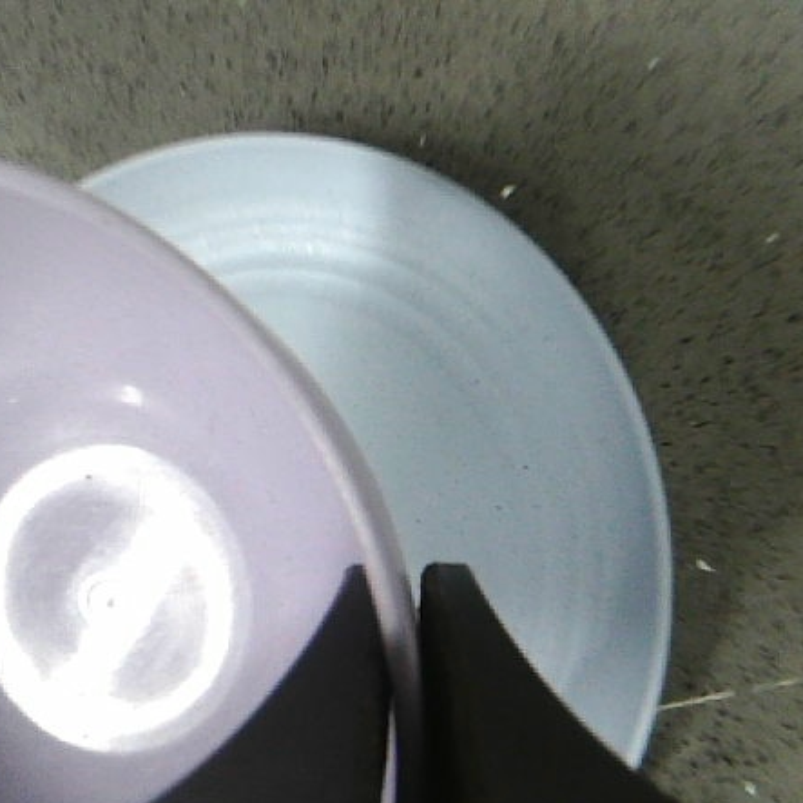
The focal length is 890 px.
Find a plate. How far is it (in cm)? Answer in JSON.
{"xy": [477, 385], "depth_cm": 23.0}
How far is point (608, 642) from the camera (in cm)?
20.6
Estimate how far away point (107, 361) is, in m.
0.150
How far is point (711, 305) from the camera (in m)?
0.228
